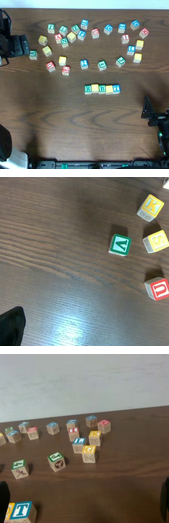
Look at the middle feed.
The green block at 120,244 closer than 9 cm to the fingertips?
No

